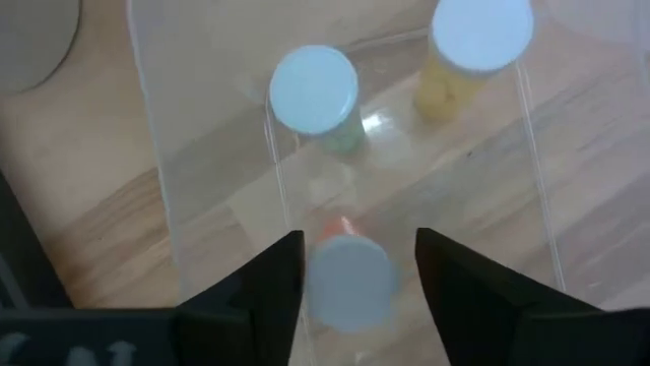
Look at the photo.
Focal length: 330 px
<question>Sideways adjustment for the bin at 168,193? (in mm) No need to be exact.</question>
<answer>Left 93 millimeters.</answer>
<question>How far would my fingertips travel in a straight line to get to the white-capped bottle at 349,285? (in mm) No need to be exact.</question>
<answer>17 millimeters.</answer>
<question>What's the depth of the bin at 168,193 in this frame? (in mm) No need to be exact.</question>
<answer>170 millimeters.</answer>
